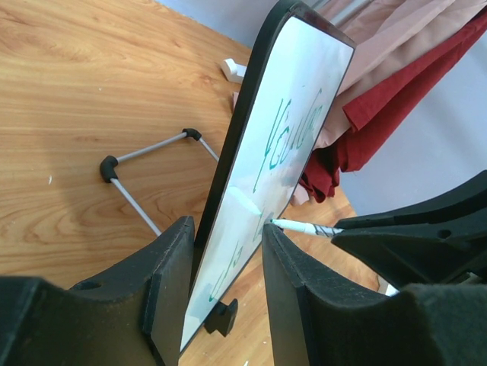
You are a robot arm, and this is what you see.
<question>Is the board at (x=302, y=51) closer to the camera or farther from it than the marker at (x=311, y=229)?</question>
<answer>closer</answer>
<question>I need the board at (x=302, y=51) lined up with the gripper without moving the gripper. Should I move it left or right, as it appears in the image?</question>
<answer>left</answer>
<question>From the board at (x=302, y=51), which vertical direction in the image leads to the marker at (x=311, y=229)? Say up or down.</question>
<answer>down</answer>
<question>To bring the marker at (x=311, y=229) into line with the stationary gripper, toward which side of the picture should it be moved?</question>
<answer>left</answer>
